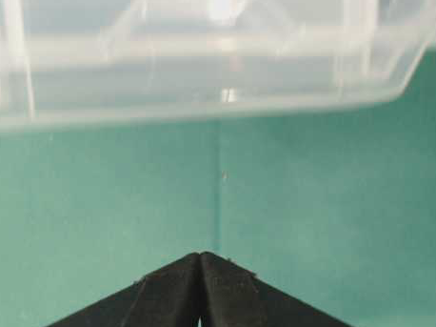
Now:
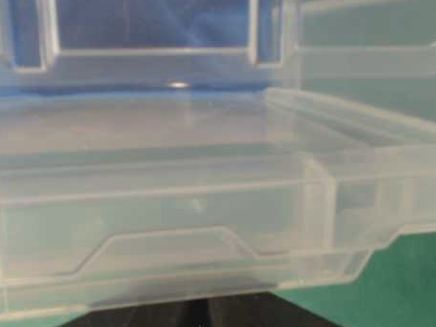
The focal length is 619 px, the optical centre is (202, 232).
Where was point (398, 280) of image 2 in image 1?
out of view
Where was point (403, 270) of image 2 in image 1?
out of view
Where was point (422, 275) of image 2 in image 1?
out of view
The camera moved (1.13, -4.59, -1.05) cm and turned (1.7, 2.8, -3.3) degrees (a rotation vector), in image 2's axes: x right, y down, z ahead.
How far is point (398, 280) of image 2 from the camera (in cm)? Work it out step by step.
Same point in image 1: out of view, so can't triangulate
Estimated depth ≈ 33.3 cm
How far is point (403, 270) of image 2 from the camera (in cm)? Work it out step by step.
Same point in image 1: out of view, so can't triangulate
Estimated depth ≈ 33.2 cm
